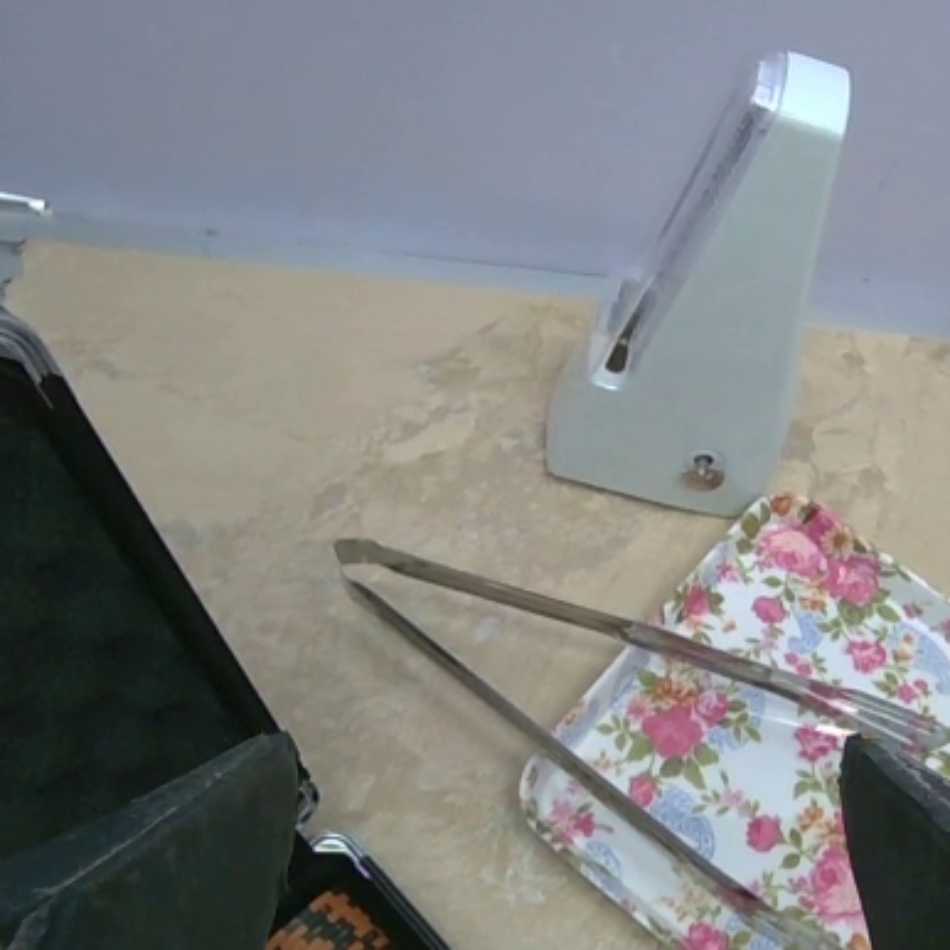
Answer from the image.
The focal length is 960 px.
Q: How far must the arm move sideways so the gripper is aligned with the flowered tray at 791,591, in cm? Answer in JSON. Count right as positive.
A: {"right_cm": 9.3}
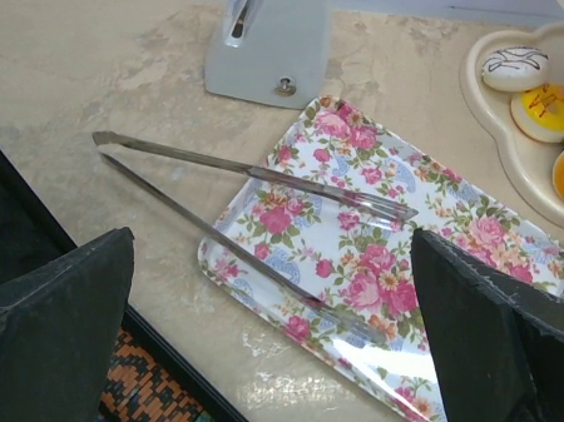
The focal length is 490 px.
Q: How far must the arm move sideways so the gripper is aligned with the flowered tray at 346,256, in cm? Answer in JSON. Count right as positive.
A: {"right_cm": 5.1}
